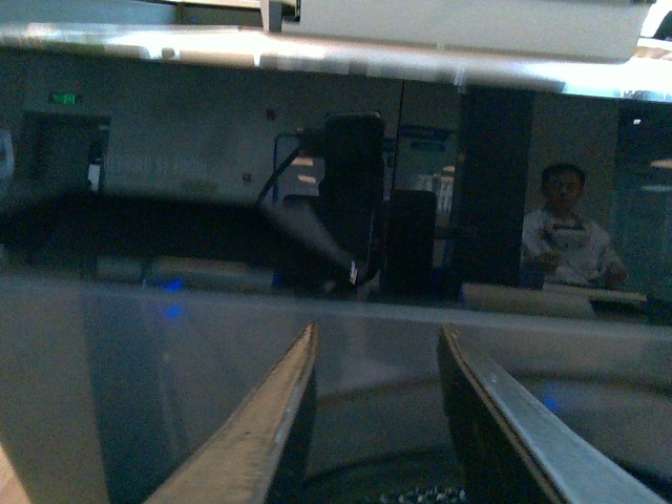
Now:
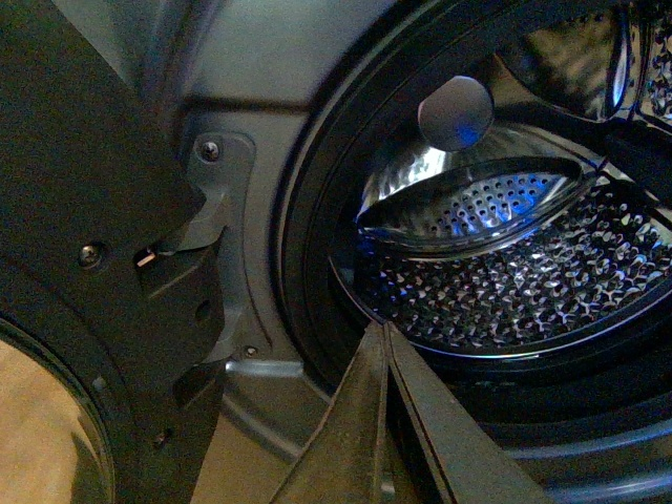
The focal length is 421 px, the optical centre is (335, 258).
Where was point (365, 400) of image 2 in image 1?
on the gripper
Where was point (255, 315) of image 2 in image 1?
out of view
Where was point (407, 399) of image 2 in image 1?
on the gripper
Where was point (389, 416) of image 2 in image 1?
on the gripper
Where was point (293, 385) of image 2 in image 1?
out of view
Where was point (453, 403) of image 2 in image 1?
on the gripper
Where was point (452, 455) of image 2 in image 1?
on the gripper
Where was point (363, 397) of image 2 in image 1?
on the gripper
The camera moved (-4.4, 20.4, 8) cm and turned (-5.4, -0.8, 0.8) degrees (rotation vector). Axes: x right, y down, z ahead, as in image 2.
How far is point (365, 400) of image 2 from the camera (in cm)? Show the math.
In image 1: it moves with the camera, so can't triangulate
Depth by eye ~ 7.4 cm
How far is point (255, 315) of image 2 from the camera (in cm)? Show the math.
In image 1: out of view, so can't triangulate
Depth by eye ~ 26.2 cm
